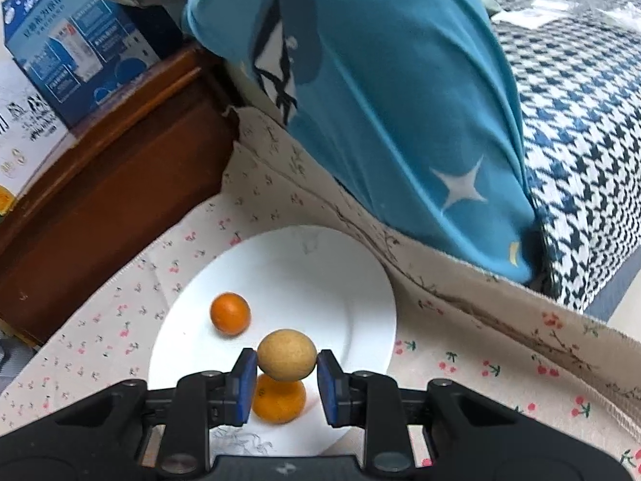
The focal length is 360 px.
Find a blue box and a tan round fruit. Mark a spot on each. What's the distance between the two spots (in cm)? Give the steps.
Blue box: at (76, 44), depth ≈ 41.4 cm
Tan round fruit: at (285, 352), depth ≈ 14.1 cm
Offset across the image ≈ 51.4 cm
Depth offset = 41.4 - 14.1 = 27.3 cm
Distance = sqrt(offset across the image^2 + depth offset^2) = sqrt(51.4^2 + 27.3^2) = 58.2 cm
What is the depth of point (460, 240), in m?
0.15
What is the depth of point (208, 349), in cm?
28.0
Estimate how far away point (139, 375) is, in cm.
30.4
